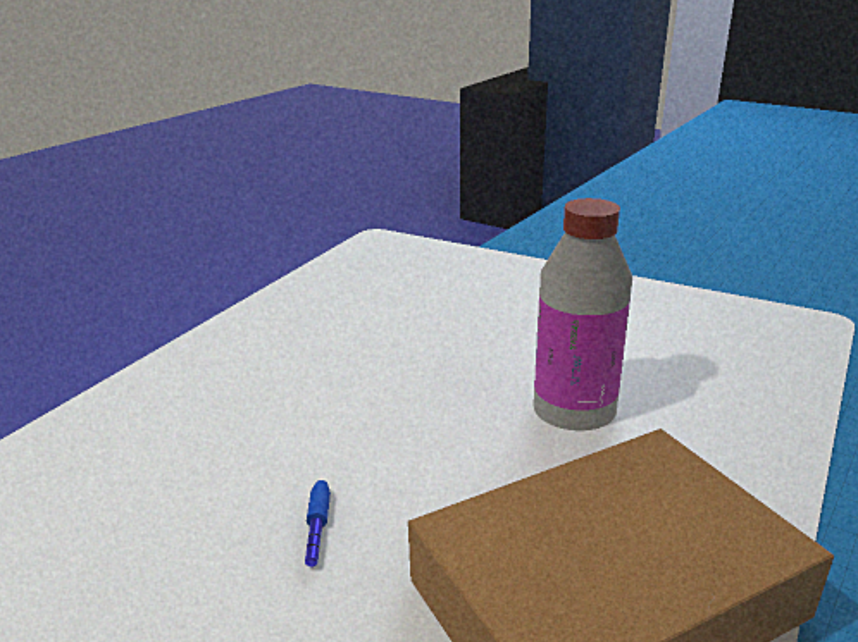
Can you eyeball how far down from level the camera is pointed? 27°
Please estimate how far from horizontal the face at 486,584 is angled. 0°
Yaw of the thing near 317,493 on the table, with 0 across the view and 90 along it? 88°
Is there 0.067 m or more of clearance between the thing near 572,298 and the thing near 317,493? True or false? true
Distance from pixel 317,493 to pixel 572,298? 0.174 m
